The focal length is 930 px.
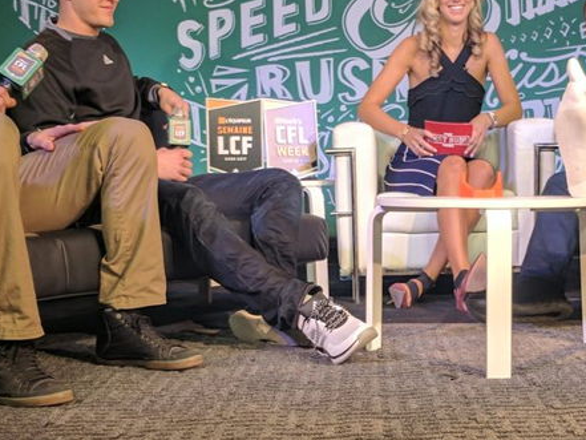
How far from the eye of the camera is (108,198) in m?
2.18

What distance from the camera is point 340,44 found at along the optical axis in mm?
4436

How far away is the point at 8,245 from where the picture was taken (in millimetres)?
1887

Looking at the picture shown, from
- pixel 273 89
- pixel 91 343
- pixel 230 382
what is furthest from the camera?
pixel 273 89

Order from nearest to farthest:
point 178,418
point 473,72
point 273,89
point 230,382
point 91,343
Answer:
point 178,418, point 230,382, point 91,343, point 473,72, point 273,89

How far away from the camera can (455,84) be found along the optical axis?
330 centimetres

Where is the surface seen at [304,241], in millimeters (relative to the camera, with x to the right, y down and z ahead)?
(39, 65, 2793)

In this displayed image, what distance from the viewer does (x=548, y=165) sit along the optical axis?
3130 mm

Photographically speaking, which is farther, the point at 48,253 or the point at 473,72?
the point at 473,72

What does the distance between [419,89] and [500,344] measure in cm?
162

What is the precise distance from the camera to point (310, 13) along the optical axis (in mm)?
4460

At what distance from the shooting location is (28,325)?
1.90 meters

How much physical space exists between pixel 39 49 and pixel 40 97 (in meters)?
0.44

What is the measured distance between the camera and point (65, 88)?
2572 mm

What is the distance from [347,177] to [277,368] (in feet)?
4.11

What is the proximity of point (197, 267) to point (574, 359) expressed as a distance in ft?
3.44

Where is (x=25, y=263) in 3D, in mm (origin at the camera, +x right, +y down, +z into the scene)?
(-525, 91, 1911)

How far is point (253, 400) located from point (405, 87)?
2.98m

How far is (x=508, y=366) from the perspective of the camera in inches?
74.5

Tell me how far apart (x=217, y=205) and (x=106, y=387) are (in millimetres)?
846

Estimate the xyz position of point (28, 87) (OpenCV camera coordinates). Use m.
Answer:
(-0.56, -0.28, 2.08)

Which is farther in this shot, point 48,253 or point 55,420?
point 48,253

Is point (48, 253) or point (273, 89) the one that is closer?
point (48, 253)
